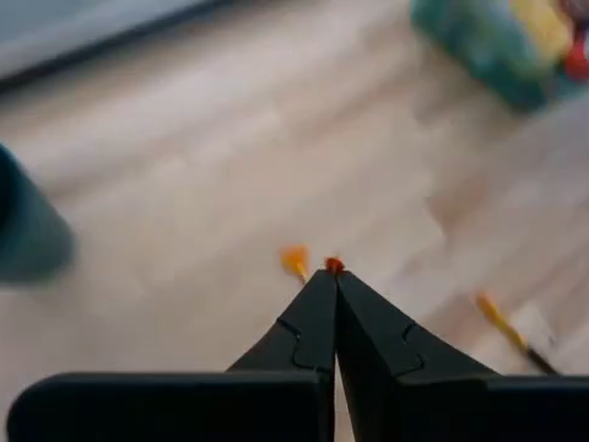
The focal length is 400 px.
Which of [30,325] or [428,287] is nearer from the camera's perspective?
[30,325]

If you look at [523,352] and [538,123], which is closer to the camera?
[523,352]

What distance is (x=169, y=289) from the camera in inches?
11.68

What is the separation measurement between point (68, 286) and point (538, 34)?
16.78 inches

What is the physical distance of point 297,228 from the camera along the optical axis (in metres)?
0.326

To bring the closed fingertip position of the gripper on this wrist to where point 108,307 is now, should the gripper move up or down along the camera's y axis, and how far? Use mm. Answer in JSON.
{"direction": "down", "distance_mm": 43}

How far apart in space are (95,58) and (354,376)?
1.145 feet

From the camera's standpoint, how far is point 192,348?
0.288 meters

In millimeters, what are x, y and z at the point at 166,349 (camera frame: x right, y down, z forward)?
(-93, 93, 285)

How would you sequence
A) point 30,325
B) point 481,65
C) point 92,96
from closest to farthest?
point 30,325 → point 92,96 → point 481,65

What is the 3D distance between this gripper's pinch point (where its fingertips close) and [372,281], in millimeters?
223

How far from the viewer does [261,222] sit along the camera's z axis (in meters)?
0.323

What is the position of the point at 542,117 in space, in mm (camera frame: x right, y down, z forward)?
(251, -105, 400)

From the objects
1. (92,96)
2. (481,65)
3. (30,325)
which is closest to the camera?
(30,325)

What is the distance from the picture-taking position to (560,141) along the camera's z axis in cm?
39.5

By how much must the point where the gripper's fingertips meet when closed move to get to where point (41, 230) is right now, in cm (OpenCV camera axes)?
(-15.1, -1.5, 11.0)

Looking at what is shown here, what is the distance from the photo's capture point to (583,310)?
34.9cm

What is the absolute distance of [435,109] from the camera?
380 mm

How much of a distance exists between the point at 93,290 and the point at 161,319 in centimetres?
5.3

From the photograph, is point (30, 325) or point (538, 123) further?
point (538, 123)

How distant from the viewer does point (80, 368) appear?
273 millimetres

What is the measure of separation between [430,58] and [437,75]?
0.066ft

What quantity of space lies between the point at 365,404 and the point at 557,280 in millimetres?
360

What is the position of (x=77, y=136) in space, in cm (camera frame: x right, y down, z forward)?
(-17.3, -6.7, 31.6)

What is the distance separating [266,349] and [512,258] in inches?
13.75

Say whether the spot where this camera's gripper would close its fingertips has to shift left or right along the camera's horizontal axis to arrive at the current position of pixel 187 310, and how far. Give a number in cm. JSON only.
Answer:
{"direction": "left", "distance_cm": 9.0}

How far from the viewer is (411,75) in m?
0.386
